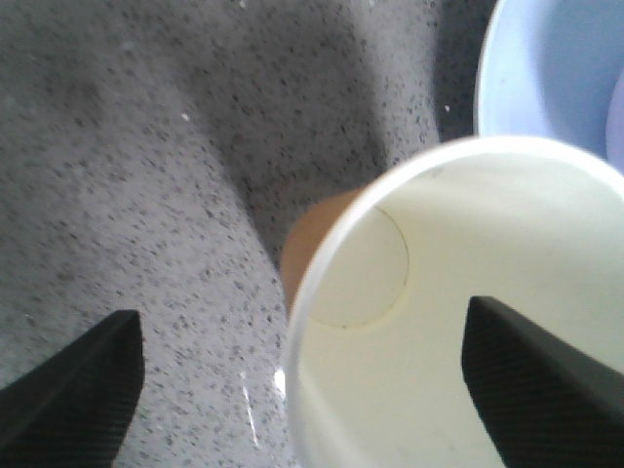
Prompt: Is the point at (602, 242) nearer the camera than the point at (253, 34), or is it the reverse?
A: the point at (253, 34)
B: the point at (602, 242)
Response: B

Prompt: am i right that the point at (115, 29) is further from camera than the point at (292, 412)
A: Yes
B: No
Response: A

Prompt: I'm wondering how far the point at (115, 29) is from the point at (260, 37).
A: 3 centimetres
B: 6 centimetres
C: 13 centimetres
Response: B

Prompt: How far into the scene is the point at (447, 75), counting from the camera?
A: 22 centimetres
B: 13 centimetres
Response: A

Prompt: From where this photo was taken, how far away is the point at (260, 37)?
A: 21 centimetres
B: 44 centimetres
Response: A

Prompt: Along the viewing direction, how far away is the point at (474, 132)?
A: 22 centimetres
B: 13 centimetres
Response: A

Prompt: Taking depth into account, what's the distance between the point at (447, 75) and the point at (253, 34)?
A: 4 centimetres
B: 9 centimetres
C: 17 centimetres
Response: B

